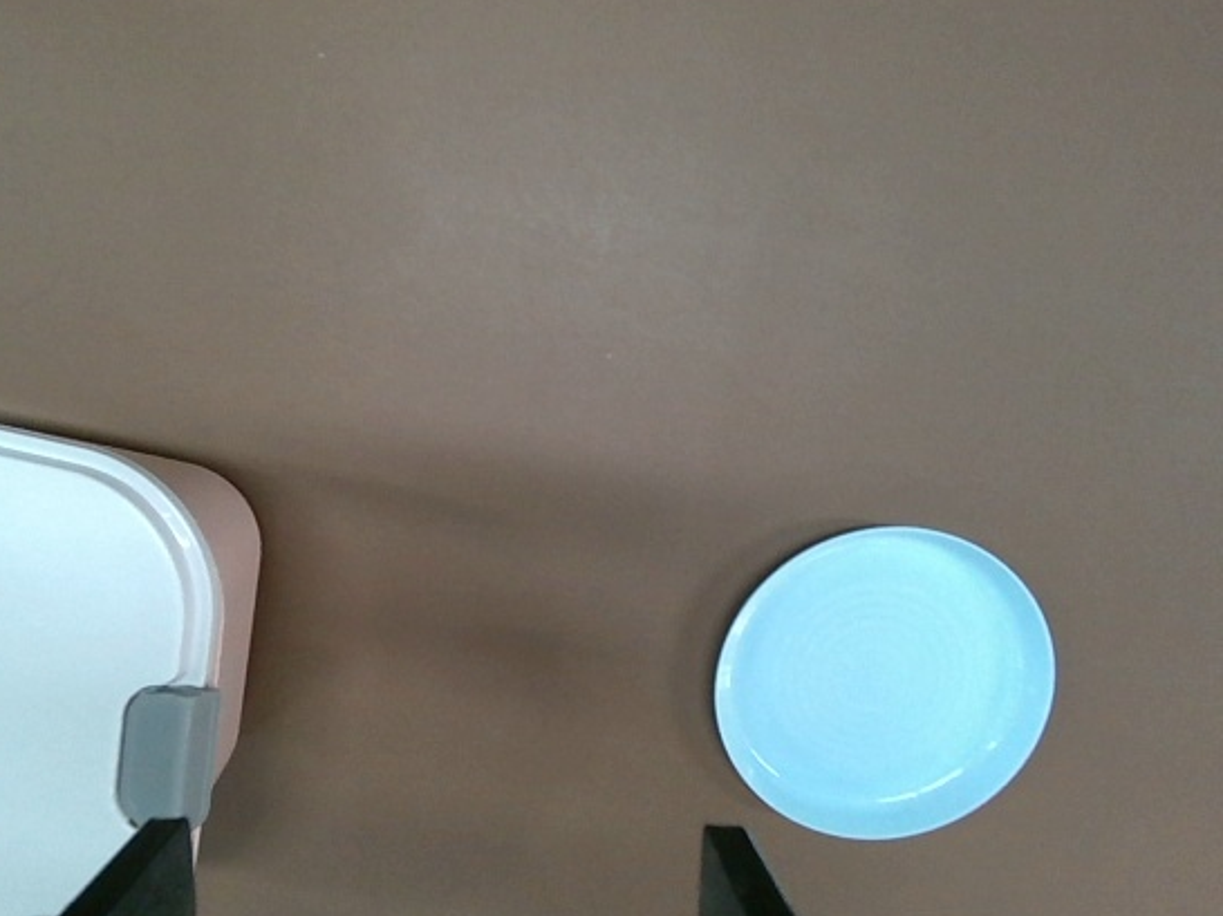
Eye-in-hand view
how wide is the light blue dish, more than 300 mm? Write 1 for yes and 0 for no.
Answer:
0
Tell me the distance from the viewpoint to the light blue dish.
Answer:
491 mm
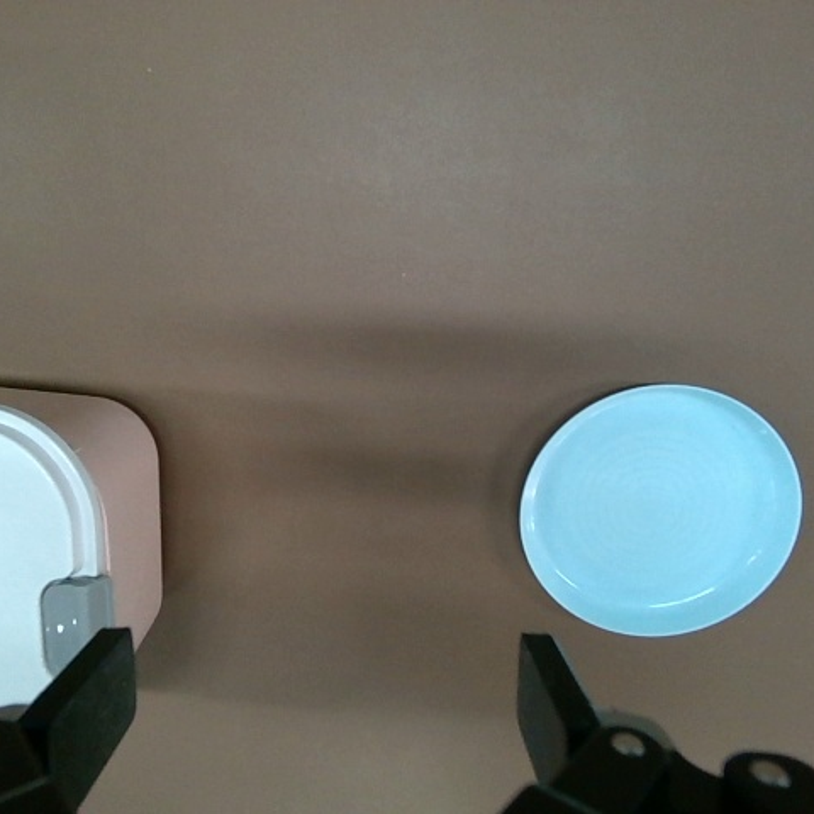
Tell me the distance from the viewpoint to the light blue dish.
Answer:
456 mm
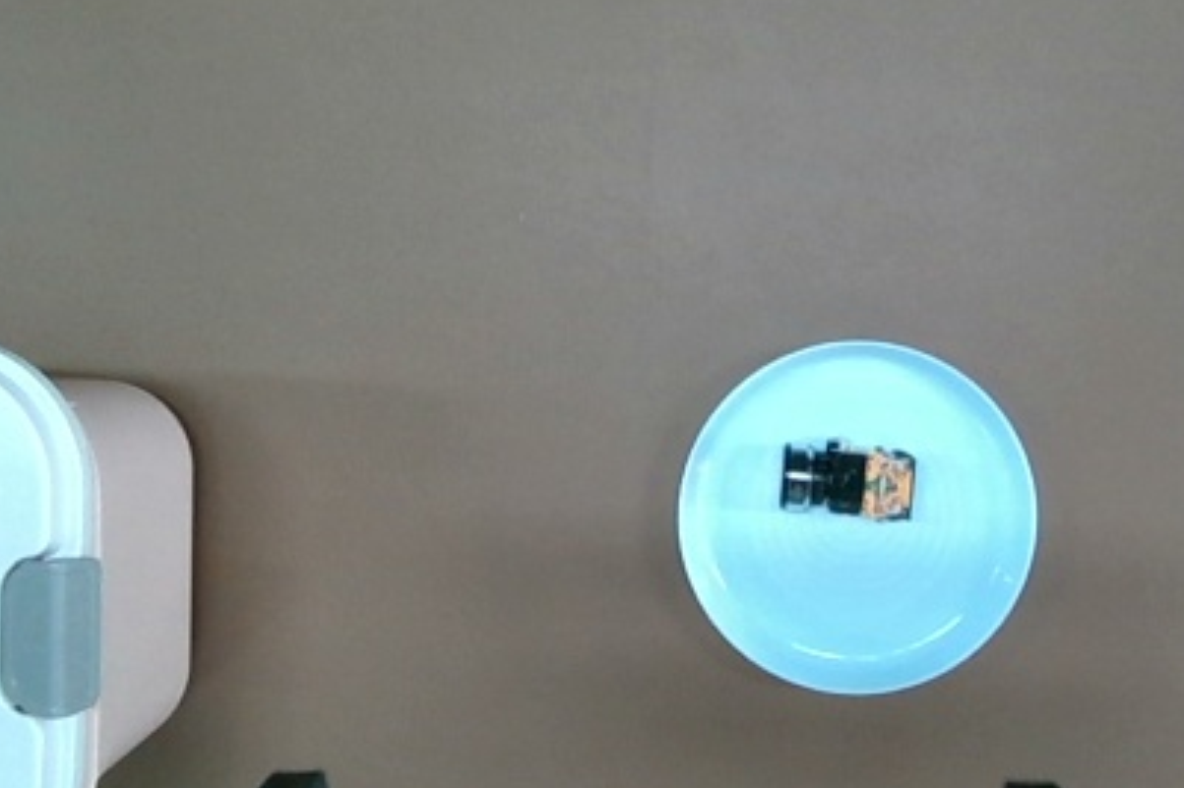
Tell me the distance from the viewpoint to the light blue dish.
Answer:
610 mm
